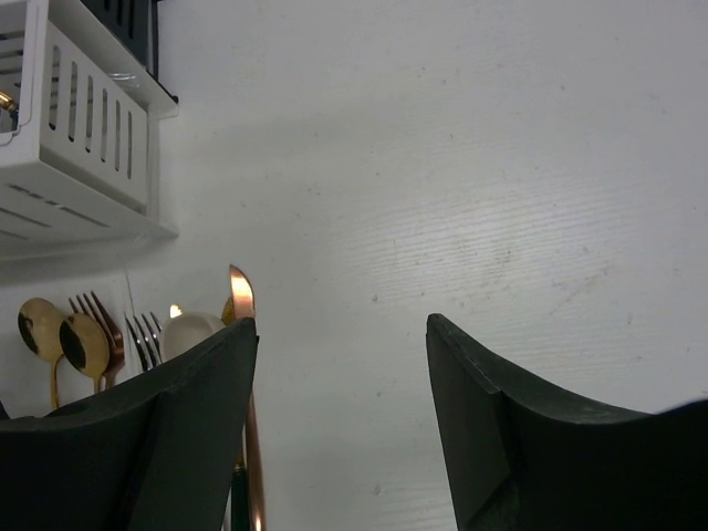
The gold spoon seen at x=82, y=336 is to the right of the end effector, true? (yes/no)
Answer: no
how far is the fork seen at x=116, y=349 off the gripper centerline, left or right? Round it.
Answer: 17 centimetres left
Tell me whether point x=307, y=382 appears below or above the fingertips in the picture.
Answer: below
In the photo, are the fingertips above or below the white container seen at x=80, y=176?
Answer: below
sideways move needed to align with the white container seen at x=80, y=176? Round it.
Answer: 15 centimetres left
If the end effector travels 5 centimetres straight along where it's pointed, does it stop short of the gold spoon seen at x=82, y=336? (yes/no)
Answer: yes
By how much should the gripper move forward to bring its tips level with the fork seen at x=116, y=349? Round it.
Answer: approx. 8 centimetres
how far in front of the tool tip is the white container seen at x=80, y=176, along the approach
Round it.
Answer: approx. 12 centimetres
